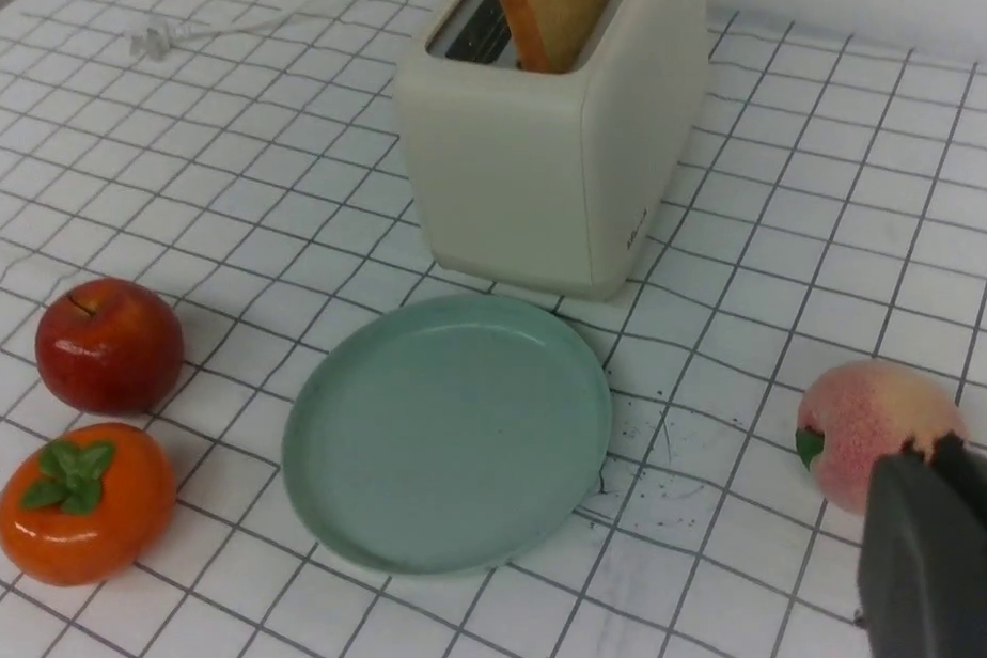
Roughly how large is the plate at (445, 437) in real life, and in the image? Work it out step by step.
Physical span ≈ 18.8 cm
Edge pixels: (282, 466), (611, 404)
Apparent span = √((611 - 282)² + (466 - 404)²) = 335 px
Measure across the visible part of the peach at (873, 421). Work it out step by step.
Physical span ≈ 7.4 cm
Edge pixels: (808, 468), (931, 380)
Apparent span = √((931 - 808)² + (468 - 380)²) = 151 px
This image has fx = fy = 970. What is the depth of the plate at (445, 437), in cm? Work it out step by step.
Depth = focal length × physical span / apparent span = 970 × 18.8 / 335 = 54.4 cm
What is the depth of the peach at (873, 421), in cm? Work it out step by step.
Depth = focal length × physical span / apparent span = 970 × 7.4 / 151 = 47.5 cm
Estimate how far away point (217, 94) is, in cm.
84.0
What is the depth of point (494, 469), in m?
0.539
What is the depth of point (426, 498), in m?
0.533
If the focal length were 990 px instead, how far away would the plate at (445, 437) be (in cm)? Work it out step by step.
Depth = focal length × physical span / apparent span = 990 × 18.8 / 335 = 55.6 cm
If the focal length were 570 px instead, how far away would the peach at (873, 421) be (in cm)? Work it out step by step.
Depth = focal length × physical span / apparent span = 570 × 7.4 / 151 = 27.9 cm
